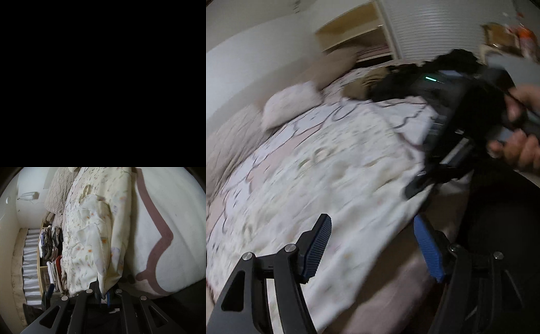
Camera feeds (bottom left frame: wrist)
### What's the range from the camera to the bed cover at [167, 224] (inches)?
~1.8 inches

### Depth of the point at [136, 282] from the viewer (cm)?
~8.5 centimetres

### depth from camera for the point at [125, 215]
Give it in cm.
~8.0 centimetres

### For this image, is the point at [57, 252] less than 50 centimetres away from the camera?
no

